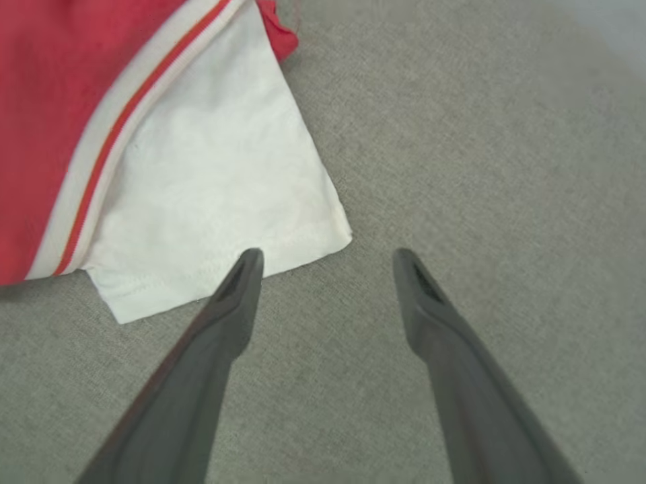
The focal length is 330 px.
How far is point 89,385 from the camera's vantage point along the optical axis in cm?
15.8

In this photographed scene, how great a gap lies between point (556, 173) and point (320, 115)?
14.7 cm

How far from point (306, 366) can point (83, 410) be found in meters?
0.113

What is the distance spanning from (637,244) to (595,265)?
0.039 m

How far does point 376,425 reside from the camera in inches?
6.74

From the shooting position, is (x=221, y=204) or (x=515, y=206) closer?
(x=221, y=204)

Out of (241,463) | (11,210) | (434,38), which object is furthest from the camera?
(434,38)

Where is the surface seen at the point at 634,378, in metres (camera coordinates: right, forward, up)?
(0.194, 0.195, -0.085)

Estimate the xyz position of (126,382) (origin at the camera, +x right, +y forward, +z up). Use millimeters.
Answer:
(-97, 159, -69)

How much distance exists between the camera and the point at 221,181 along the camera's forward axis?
0.159m

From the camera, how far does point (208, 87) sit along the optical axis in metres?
0.150

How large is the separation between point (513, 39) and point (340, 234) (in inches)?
6.80

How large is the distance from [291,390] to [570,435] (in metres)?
0.168

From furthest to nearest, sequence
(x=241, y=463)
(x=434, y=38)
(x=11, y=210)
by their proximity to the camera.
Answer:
(x=434, y=38) > (x=241, y=463) > (x=11, y=210)

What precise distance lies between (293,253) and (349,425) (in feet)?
0.310

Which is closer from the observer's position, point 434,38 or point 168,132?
point 168,132

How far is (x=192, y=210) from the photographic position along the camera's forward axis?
0.519 ft

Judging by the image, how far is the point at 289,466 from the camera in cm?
16.6

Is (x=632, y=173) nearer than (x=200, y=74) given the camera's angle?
No

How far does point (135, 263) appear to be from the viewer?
0.154 m

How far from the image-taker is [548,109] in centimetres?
20.0

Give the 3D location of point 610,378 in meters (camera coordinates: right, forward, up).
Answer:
(0.175, 0.192, -0.084)

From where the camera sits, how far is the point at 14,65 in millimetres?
115
